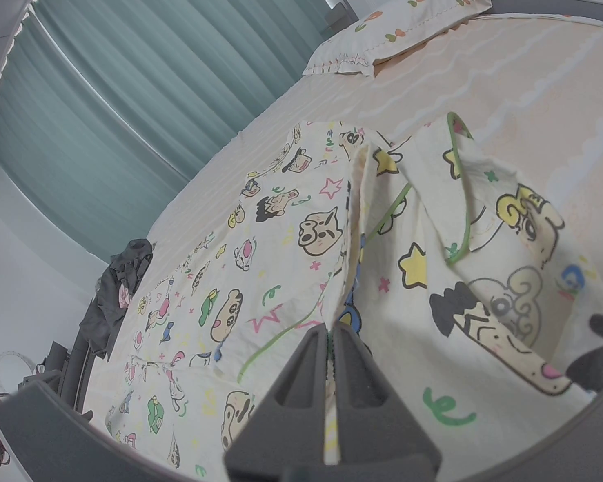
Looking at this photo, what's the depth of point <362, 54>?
about 30.4 centimetres
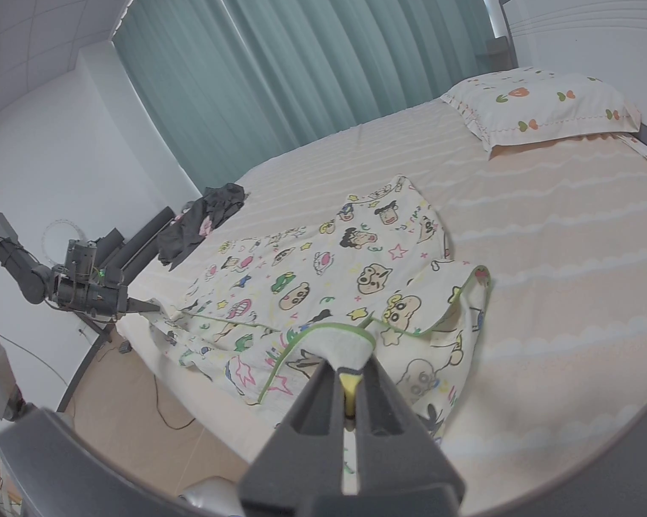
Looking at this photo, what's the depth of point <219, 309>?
about 40.3 centimetres
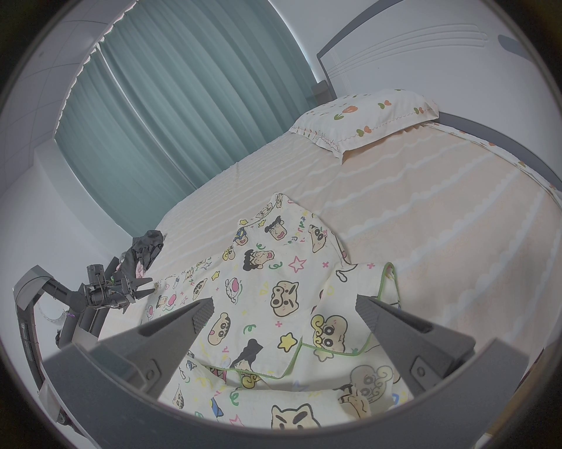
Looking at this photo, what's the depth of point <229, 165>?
about 148.6 centimetres
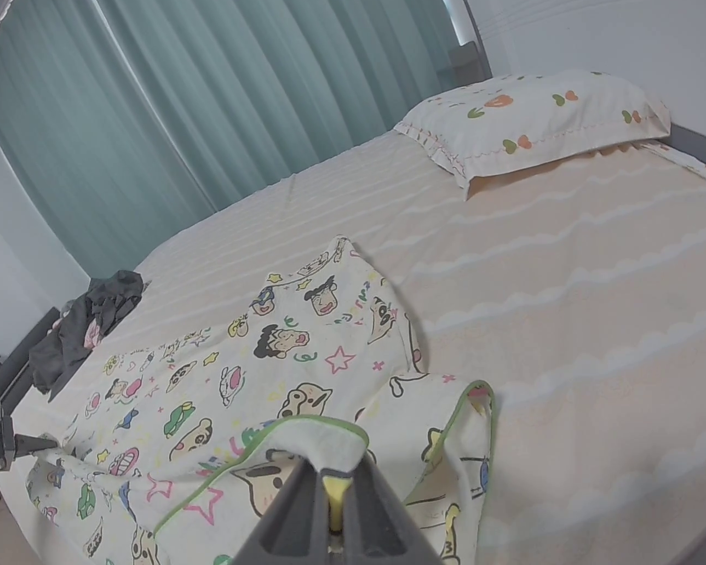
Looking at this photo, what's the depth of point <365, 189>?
about 60.3 centimetres
